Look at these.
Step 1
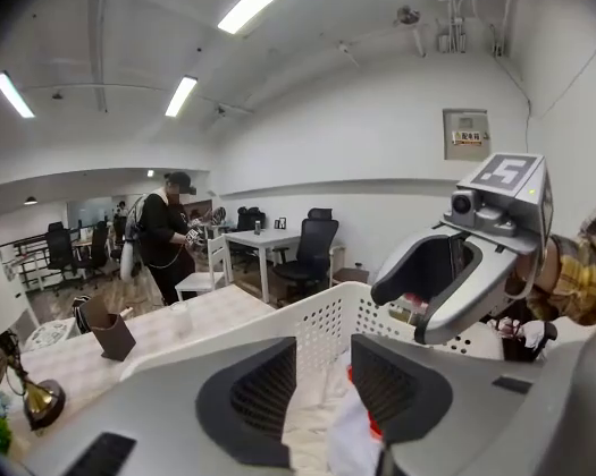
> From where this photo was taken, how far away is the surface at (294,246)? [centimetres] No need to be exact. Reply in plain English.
The surface at (294,246) appears at a camera distance of 252 cm.
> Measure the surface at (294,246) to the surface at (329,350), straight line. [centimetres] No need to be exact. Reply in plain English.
The segment joining the surface at (294,246) and the surface at (329,350) has a length of 225 cm.
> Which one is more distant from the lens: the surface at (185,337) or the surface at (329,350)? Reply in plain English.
Between the surface at (185,337) and the surface at (329,350), the one lying at greater depth is the surface at (185,337).
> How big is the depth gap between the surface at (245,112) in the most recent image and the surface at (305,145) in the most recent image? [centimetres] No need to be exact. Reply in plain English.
The distance from the camera to the surface at (245,112) in the most recent image exceeds that to the surface at (305,145) in the most recent image by 54 cm.
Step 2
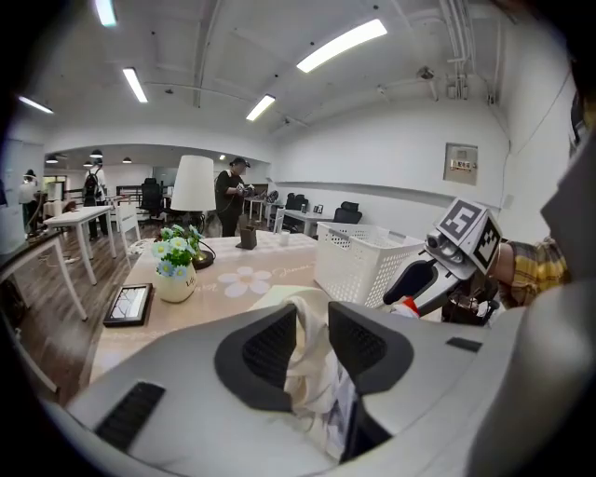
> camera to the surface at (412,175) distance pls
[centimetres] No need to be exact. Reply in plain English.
In camera coordinates, the surface at (412,175) has a depth of 171 cm.
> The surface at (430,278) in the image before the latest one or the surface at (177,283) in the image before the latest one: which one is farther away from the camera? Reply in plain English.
Looking at the surface at (430,278) in the image before the latest one and the surface at (177,283) in the image before the latest one, the one further back is the surface at (177,283) in the image before the latest one.
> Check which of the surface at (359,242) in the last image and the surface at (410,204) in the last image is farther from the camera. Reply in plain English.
Measured from the camera, the farther of the surface at (359,242) in the last image and the surface at (410,204) in the last image is the surface at (410,204) in the last image.
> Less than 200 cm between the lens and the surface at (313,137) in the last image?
No.
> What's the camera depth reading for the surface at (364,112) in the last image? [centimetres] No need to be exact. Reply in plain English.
The distance between the lens and the surface at (364,112) in the last image is 204 cm.
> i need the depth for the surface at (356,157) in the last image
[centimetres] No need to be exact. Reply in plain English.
Relative to the camera, the surface at (356,157) in the last image sits at a depth of 234 cm.
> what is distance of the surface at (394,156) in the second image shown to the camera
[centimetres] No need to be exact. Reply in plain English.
The surface at (394,156) in the second image shown appears at a camera distance of 184 cm.
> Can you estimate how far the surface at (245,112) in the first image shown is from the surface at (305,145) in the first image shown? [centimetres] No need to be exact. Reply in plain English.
In the real scene, the surface at (305,145) in the first image shown and the surface at (245,112) in the first image shown are separated by 161 cm, point to point.
